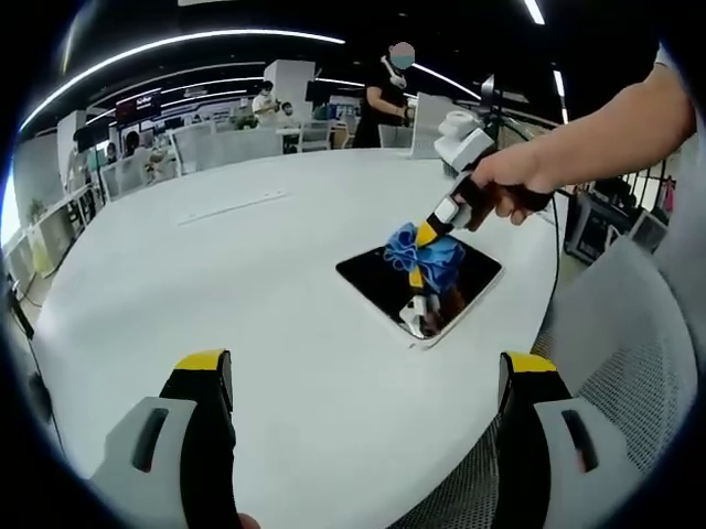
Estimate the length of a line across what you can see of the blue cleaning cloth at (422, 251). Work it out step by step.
True size ≈ 10.9 cm
Opposite edges: (393, 235), (457, 272)
Size in the image = √((457 − 393)² + (272 − 235)²) = 74 px
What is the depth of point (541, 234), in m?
0.516
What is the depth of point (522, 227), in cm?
53.3
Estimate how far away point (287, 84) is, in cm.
403.7
